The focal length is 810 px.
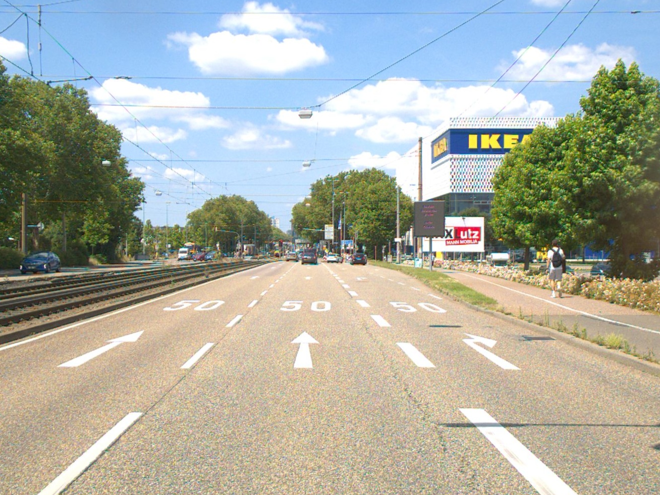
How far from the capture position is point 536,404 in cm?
863

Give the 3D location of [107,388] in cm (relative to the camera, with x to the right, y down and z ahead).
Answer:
(-261, 158, 959)

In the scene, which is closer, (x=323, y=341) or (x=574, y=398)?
(x=574, y=398)

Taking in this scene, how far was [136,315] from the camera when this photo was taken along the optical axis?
67.2 feet

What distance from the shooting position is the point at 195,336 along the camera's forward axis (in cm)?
1533

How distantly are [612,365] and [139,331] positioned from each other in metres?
9.15

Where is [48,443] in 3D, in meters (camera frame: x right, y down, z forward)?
(-2.35, 1.56, 6.80)

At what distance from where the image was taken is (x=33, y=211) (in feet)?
261

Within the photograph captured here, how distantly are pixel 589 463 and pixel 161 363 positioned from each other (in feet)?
23.3

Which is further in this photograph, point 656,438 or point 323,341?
point 323,341

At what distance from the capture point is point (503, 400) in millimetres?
8897

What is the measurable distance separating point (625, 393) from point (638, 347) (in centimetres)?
361

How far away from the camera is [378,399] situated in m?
8.85

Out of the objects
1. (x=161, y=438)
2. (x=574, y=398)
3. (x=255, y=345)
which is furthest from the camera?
(x=255, y=345)

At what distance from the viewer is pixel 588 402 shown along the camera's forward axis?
8836 mm

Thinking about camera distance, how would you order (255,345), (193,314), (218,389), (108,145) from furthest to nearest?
(108,145), (193,314), (255,345), (218,389)

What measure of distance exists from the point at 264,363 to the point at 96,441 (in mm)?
4950

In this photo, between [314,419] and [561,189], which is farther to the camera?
[561,189]

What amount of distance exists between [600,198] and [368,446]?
21.7m

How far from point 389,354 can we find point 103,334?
6.21 m

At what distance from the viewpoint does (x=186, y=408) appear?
27.4ft

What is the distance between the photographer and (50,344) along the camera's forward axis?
46.2ft

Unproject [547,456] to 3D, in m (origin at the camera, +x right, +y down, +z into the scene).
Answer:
(1.73, 1.58, 6.45)
